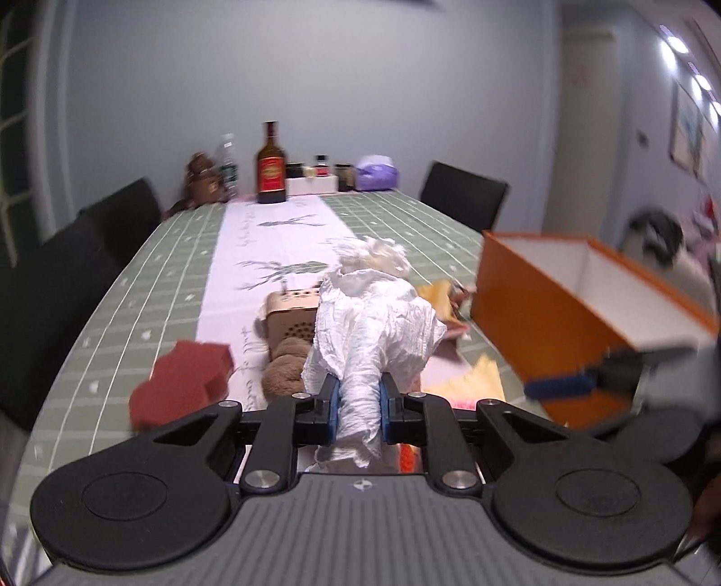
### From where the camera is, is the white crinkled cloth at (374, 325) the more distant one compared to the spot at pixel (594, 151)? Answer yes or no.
No

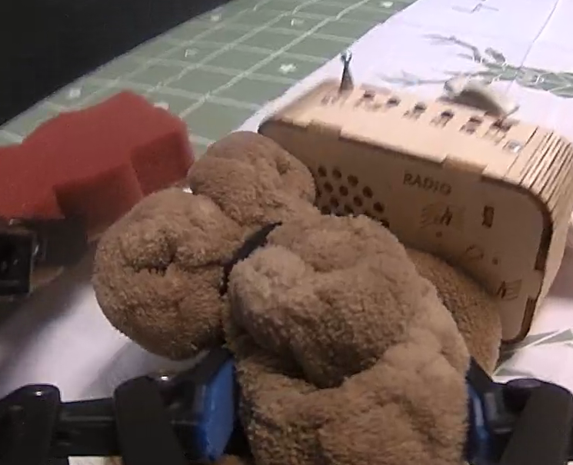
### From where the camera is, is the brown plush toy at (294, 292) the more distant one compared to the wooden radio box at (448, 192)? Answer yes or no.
No

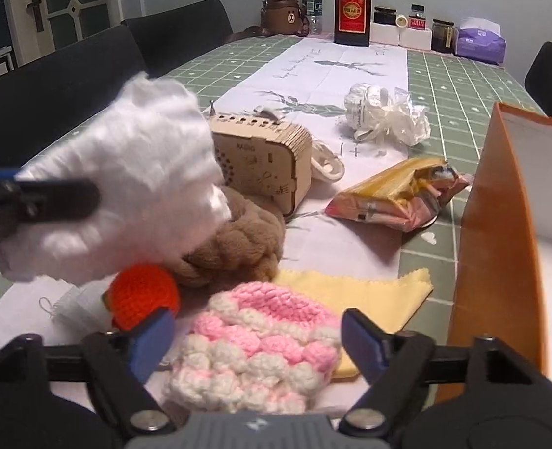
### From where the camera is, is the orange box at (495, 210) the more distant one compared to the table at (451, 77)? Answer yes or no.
No

